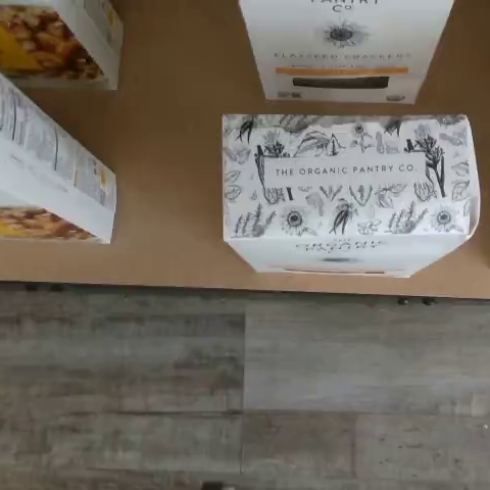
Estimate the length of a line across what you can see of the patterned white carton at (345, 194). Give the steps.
Physical size ≈ 12.2 cm
Endpoints: (223, 194), (478, 196)
Size in pixels = √((478 − 223)² + (196 − 194)²) = 255 px
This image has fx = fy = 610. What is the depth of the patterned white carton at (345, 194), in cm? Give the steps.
Depth = focal length × physical size ÷ size in pixels = 610 × 12.2 ÷ 255 = 29.2 cm
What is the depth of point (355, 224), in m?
0.296
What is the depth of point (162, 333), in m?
0.554
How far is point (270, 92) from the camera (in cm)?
48.1
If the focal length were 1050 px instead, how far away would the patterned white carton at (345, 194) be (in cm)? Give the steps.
Depth = focal length × physical size ÷ size in pixels = 1050 × 12.2 ÷ 255 = 50.2 cm
